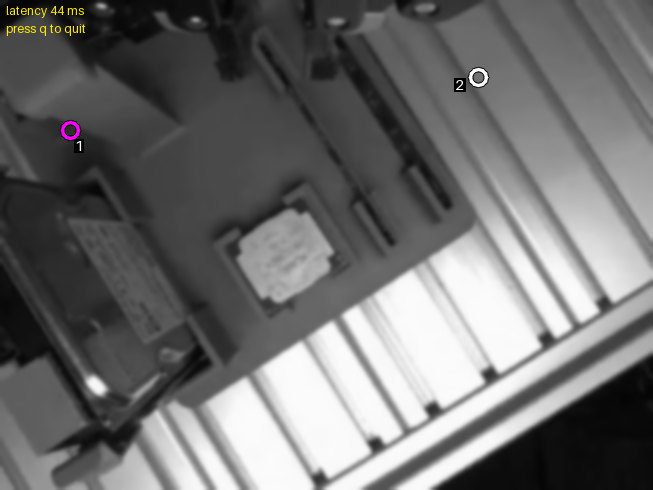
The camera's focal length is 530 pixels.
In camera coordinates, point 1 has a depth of 309 millimetres.
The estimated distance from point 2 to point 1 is 245 millimetres.
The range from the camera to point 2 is 315 millimetres.
